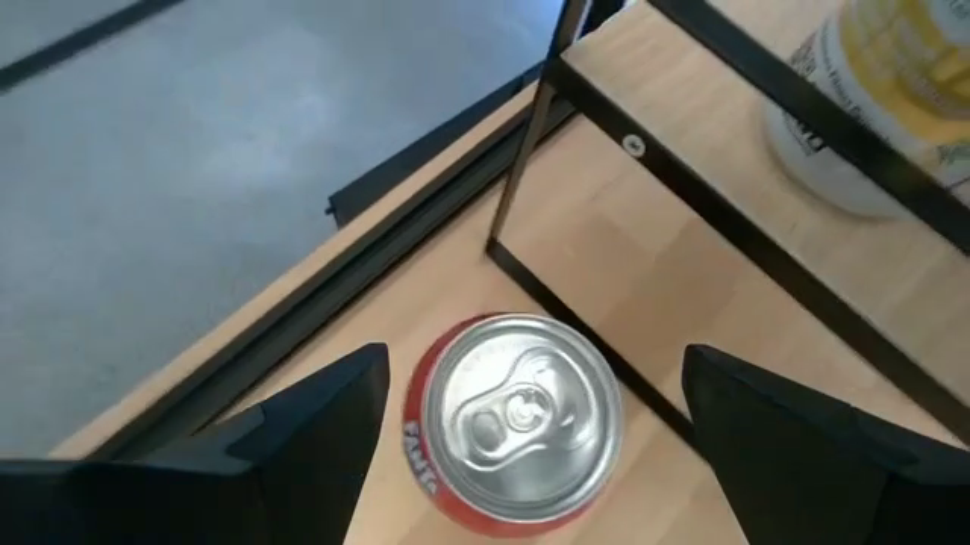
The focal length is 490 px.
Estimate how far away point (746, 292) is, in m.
0.292
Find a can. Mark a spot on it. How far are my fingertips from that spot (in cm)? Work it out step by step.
Where the fingertips would meet: at (534, 363), depth ≈ 11.0 cm
Can: at (513, 409), depth ≈ 12.8 cm
Forward = object depth - fingertip depth = 12.8 - 11.0 = 1.8 cm
Right of the fingertips ≈ -0.4 cm
Down from the fingertips ≈ 1.5 cm
Total distance = sqrt(forward^2 + right^2 + down^2) = sqrt(1.8^2 + (-0.4)^2 + 1.5^2) = 2.4 cm
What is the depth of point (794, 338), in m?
0.286
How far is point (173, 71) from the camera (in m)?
1.255
